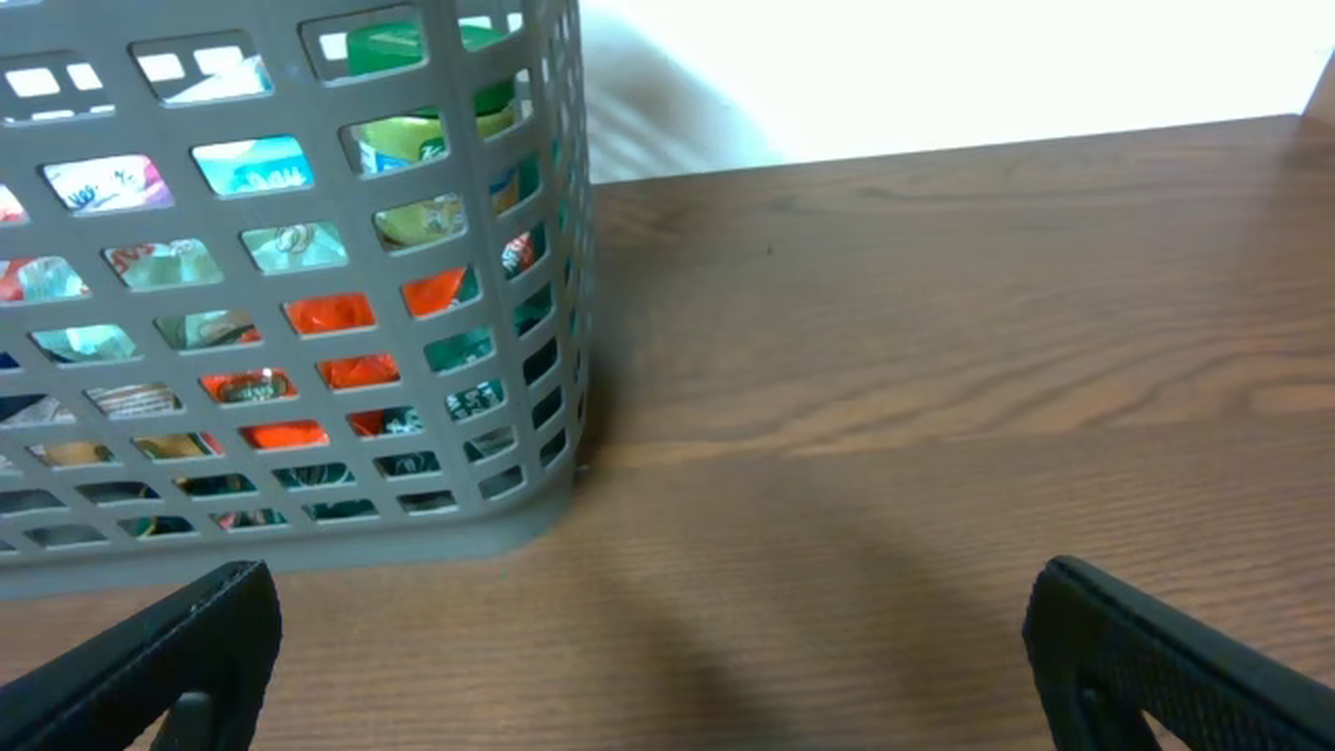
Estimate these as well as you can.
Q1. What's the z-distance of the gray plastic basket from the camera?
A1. 19.1 cm.

